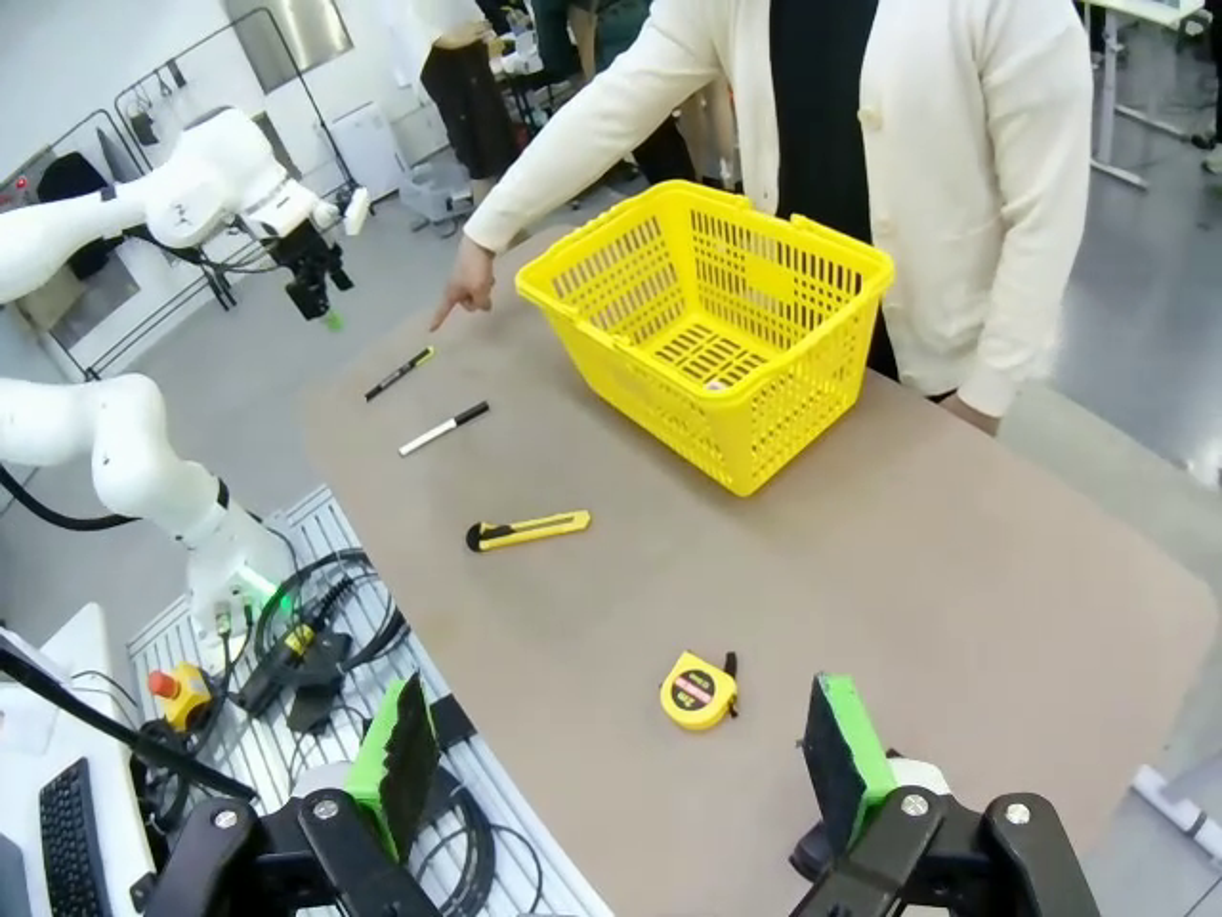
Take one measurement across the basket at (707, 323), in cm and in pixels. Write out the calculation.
Actual span ~ 27.6 cm
Edge pixels: (628, 417), (774, 218)
Span in pixels = sqrt((774 - 628)**2 + (417 - 218)**2) = 247 px
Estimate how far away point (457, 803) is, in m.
0.71
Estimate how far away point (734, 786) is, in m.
0.53
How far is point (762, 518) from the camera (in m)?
0.70
